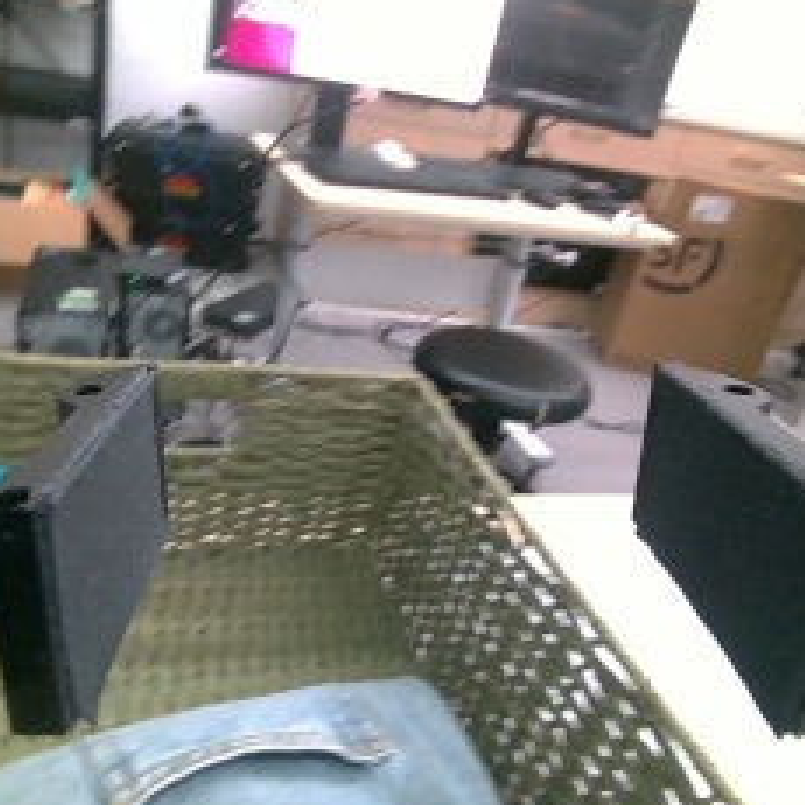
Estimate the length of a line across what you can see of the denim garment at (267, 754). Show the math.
True size ≈ 17.5 cm
Opposite edges: (40, 754), (474, 754)
Size in the image = 474 − 40 = 434 px
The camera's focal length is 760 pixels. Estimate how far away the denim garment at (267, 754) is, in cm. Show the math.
Depth = focal length × true size / size in the image = 760 × 17.5 / 434 = 30.6 cm
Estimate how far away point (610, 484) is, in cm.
192.4
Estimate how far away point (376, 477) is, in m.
0.426
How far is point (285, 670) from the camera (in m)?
0.365
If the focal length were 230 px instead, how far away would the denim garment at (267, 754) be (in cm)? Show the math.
Depth = focal length × true size / size in the image = 230 × 17.5 / 434 = 9.3 cm
